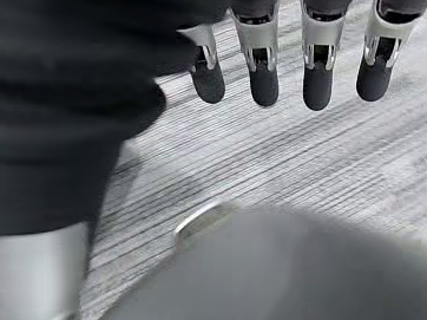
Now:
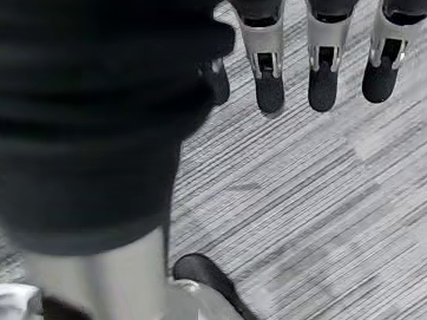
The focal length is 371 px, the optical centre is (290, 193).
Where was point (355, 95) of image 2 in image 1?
out of view
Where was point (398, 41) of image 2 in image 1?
on the gripper
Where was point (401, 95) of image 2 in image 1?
out of view
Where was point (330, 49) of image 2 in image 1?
on the gripper
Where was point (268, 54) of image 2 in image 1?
on the gripper
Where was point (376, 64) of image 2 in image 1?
on the gripper
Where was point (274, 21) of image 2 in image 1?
on the gripper
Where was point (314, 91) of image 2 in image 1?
on the gripper
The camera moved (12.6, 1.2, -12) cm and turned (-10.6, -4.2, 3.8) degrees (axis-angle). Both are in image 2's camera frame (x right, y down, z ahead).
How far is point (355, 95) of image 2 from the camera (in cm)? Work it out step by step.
Same point in image 1: out of view, so can't triangulate
Estimated depth ≈ 59.4 cm
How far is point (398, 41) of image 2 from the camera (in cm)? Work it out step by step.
Same point in image 1: it moves with the camera, so can't triangulate
Estimated depth ≈ 13.6 cm
